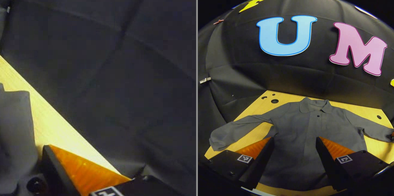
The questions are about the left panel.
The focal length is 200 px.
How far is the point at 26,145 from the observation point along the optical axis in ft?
0.502

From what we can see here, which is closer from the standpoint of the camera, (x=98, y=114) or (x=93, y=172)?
(x=93, y=172)

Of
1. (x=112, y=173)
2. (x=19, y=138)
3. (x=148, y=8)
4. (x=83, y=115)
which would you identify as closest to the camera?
(x=112, y=173)

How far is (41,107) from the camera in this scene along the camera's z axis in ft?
0.631

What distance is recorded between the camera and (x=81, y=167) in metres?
0.124

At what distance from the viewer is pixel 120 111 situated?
585mm

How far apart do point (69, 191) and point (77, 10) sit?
1.468 ft

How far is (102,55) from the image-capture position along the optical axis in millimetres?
503

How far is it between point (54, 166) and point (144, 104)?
45.5 centimetres

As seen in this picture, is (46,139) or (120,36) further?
(120,36)

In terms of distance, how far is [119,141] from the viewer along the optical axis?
24.76 inches

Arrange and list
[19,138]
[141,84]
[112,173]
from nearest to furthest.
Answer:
[112,173] < [19,138] < [141,84]

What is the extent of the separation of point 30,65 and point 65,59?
13.4 cm

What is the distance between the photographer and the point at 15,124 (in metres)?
0.157

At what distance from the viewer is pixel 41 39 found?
0.515 m

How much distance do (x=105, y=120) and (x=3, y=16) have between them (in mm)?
506

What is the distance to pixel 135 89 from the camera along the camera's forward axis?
0.533 metres

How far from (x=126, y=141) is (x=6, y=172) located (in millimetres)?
528

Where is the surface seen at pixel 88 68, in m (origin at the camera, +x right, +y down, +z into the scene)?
(-0.027, -0.092, 0.542)

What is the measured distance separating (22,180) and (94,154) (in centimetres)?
8.4

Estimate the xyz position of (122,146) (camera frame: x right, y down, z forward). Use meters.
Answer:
(0.098, 0.179, 0.635)

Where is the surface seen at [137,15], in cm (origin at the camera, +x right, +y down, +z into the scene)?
(11.0, -19.3, 40.2)

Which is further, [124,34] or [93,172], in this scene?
[124,34]
